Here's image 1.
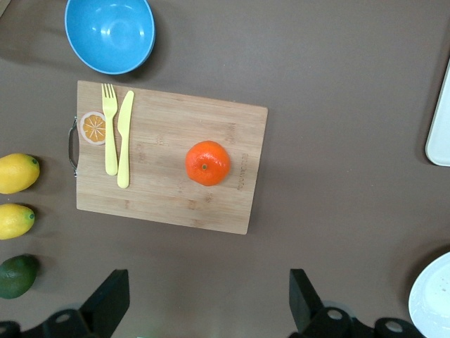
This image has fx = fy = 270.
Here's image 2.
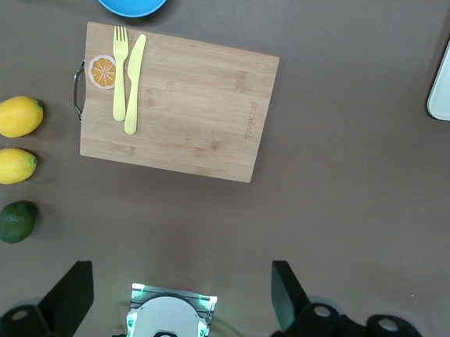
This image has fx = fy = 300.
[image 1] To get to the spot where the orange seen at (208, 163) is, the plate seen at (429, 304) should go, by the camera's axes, 434 mm to the left, 278 mm up and 116 mm back.
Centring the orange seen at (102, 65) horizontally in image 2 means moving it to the right.
